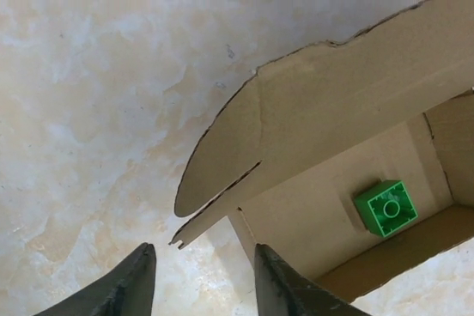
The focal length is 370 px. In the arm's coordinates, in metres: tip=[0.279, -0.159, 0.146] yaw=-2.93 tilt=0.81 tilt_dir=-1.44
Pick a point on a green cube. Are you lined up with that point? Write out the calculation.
Green cube: pixel (384, 203)
Going straight down, the gripper lands at: (189, 221)
Error right in the image ~ 0.146 m
Error up in the image ~ 0.015 m
Image right, in the arm's axes = (cos(yaw), sin(yaw)) = (cos(-2.93), sin(-2.93)) = (-0.978, -0.210)
Image up, in the arm's axes = (-sin(yaw), cos(yaw)) = (0.210, -0.978)
Move = error right * image right + error up * image up = 0.146 * (-0.978, -0.210) + 0.015 * (0.210, -0.978) = (-0.140, -0.045) m
Target = tip + move = (0.279, -0.159) + (-0.140, -0.045) = (0.139, -0.204) m
Distance to move = sqrt((-0.140)**2 + (-0.045)**2) = 0.147 m
Lined up (within 0.02 m)? 0.147 >= 0.02, so no
